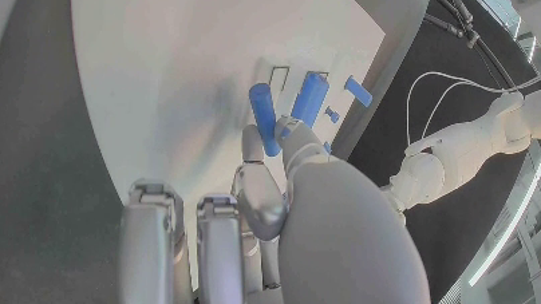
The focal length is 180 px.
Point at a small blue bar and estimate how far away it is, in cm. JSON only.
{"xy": [310, 101], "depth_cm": 15.6}
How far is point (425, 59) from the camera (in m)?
0.534
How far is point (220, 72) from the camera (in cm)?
10.2
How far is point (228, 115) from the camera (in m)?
0.129
